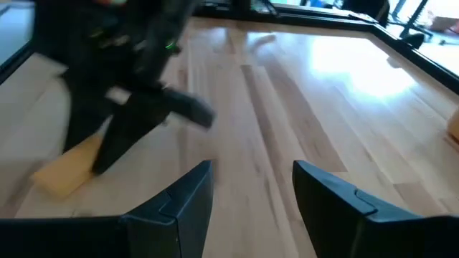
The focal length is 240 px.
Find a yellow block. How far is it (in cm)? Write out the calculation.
Position in the image: (61, 176)
Endpoints: (63, 154), (82, 183)
Span in the image = sqrt((82 - 63)^2 + (183 - 154)^2) = 35 px
Physical span: about 3.0 cm
Distance = focal length * physical span / span in the image = 240 * 3.0 / 35 = 20.6 cm
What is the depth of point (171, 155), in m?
0.24
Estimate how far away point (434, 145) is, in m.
0.32
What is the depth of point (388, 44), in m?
0.59
